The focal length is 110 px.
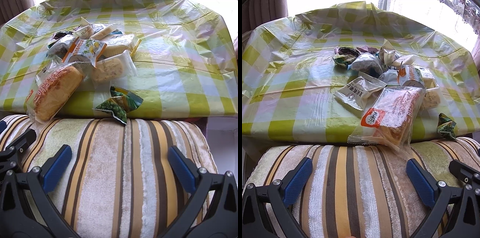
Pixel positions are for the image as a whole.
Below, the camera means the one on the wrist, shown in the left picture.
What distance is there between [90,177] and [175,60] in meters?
0.282

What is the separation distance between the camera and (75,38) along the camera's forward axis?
20.1cm

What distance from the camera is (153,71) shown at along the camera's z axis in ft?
0.665

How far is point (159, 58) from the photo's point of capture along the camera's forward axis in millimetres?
218

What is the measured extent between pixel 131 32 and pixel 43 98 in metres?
0.301

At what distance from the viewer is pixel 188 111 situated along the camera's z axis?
17.7cm

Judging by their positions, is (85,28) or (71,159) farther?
(85,28)

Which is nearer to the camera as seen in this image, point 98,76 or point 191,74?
point 98,76

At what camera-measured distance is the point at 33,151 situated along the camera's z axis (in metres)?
0.108

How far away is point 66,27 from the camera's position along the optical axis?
0.304 meters

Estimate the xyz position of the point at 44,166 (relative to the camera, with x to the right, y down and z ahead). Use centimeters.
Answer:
(-5.8, 3.8, 6.8)

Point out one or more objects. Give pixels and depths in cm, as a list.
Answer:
- small green crumpled packet (119, 102): 14.9 cm

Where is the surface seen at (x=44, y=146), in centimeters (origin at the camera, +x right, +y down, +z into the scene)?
(-9.2, 3.6, 11.5)

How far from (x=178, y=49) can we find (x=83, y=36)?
249 millimetres

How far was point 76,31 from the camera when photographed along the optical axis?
0.179 meters

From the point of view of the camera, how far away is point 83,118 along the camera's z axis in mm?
186

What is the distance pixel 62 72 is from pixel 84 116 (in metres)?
0.081

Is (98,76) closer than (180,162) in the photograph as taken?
No
